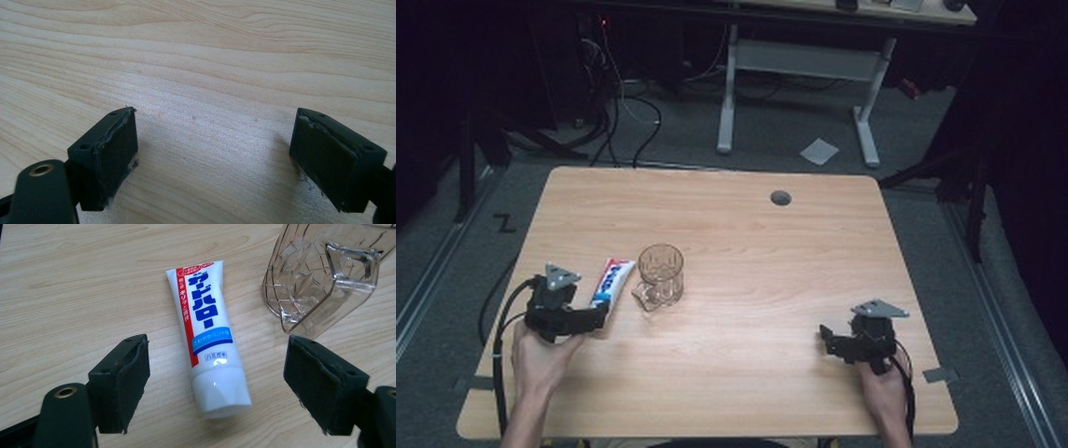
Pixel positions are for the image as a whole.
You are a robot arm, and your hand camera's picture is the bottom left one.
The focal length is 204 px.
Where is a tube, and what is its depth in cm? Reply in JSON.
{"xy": [208, 340], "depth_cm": 14.6}
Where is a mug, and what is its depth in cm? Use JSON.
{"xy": [318, 276], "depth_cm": 13.6}
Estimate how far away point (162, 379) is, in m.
0.171
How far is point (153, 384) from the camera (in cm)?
16.9
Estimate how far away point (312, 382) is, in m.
0.078
